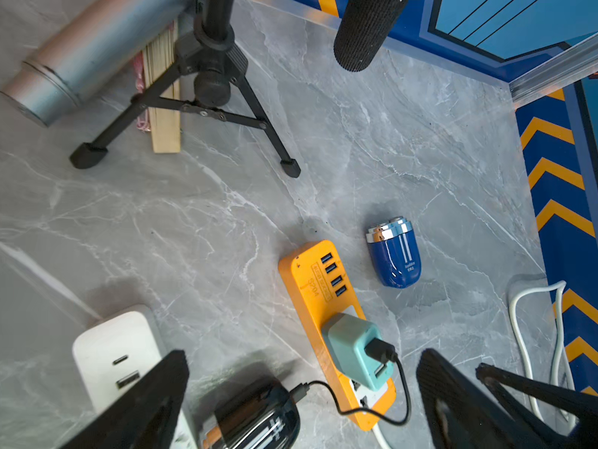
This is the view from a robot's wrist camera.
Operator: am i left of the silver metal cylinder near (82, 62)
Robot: no
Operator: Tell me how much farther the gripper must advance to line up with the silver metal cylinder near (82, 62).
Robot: 12cm
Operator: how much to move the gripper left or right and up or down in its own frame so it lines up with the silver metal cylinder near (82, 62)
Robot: 14cm left, 10cm up
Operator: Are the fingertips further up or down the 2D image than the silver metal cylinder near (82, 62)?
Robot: down
